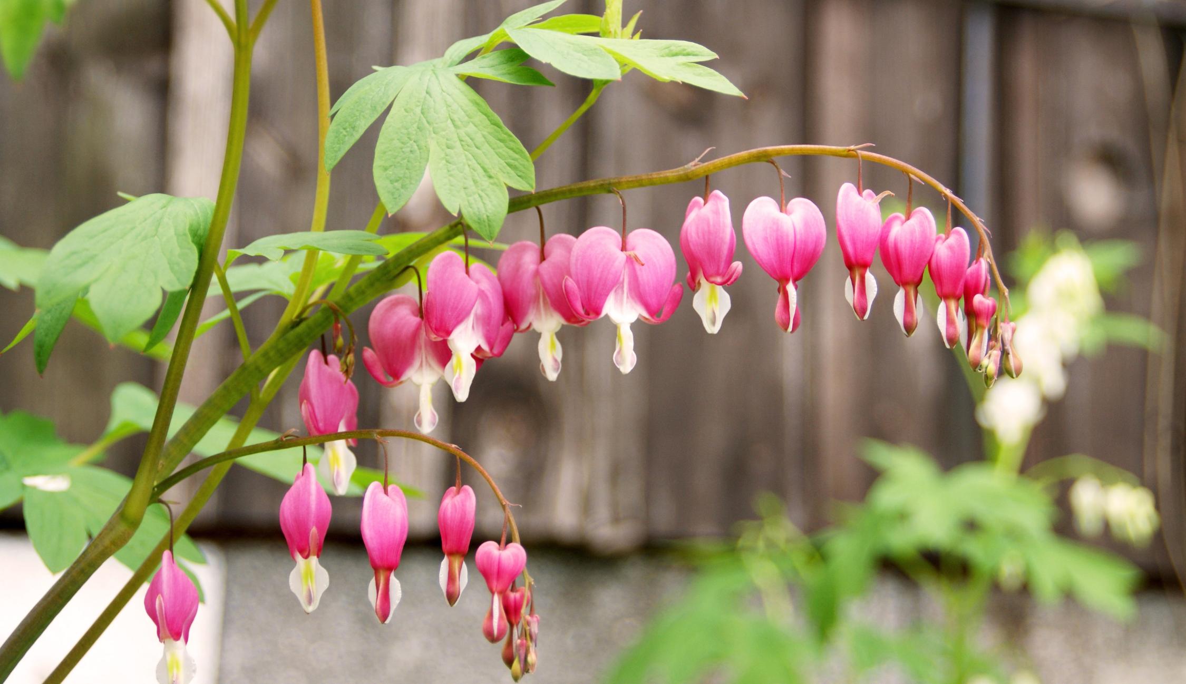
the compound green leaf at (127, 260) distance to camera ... 10.5 inches.
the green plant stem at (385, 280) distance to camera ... 11.5 inches.
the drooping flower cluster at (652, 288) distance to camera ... 12.2 inches.
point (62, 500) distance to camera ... 14.3 inches.
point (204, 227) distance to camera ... 11.1 inches.
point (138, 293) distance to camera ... 10.4 inches.
